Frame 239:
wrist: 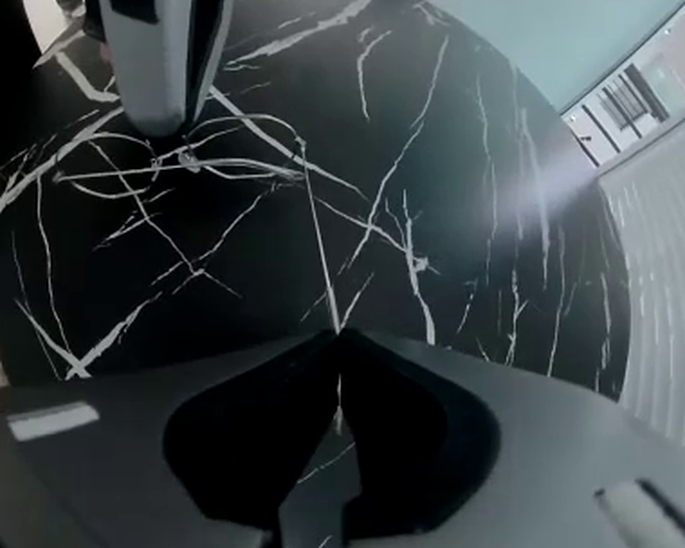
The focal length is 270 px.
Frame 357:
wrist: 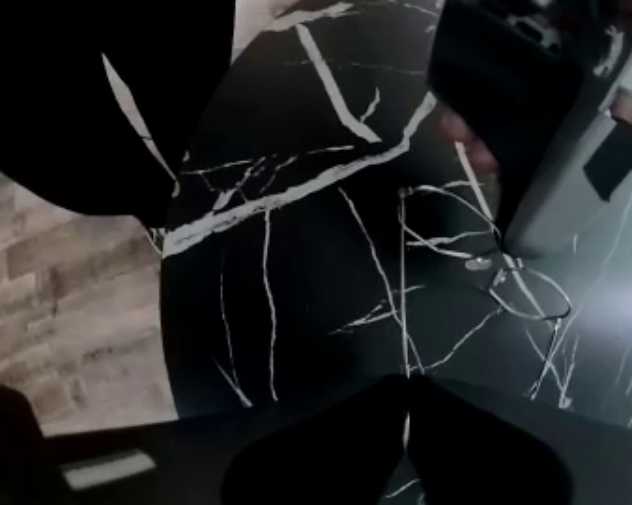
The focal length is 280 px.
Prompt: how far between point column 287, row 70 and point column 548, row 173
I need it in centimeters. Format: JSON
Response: {"result_cm": 15.7}

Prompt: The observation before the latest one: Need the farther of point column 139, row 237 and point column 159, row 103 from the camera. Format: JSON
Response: {"result": "point column 139, row 237"}

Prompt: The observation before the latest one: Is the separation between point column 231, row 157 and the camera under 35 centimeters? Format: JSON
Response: {"result": true}

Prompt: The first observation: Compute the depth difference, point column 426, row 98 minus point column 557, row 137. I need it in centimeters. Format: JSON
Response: {"result_cm": -10.8}

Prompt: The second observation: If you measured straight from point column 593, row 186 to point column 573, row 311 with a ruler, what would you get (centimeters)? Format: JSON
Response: {"result_cm": 16.4}

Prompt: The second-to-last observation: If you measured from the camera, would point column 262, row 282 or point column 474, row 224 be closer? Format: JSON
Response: {"result": "point column 262, row 282"}

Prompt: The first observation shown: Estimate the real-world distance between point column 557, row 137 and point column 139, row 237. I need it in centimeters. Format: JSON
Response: {"result_cm": 57.0}

